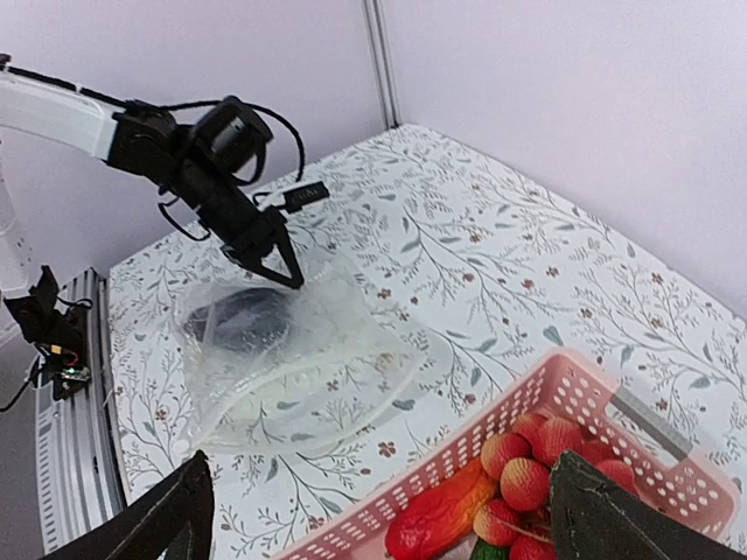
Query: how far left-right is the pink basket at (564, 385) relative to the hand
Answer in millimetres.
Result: The left/right gap between the gripper fingers and the pink basket at (564, 385) measures 161 millimetres right.
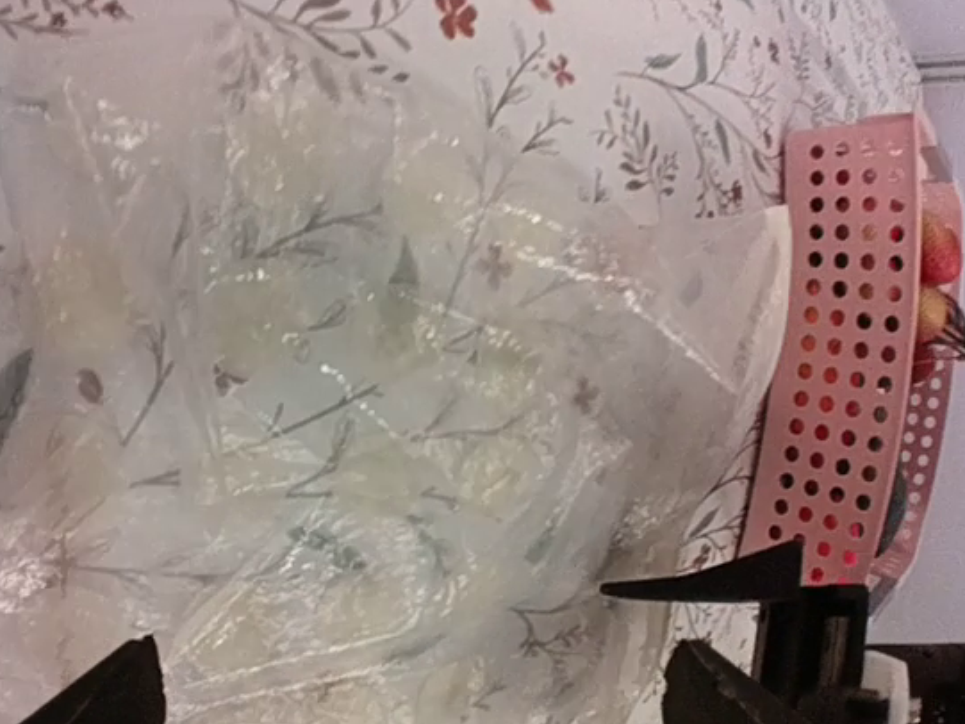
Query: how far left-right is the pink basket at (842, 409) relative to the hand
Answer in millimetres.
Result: The left/right gap between the gripper fingers and the pink basket at (842, 409) measures 216 millimetres right.
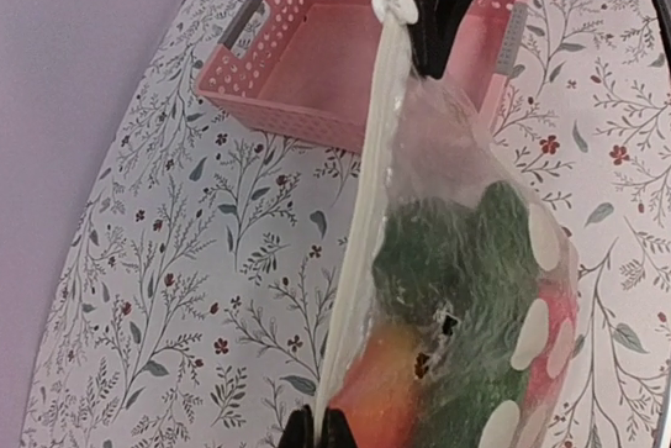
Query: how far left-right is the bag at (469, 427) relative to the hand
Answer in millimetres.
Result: The left/right gap between the gripper fingers and the bag at (469, 427) measures 53 millimetres right.
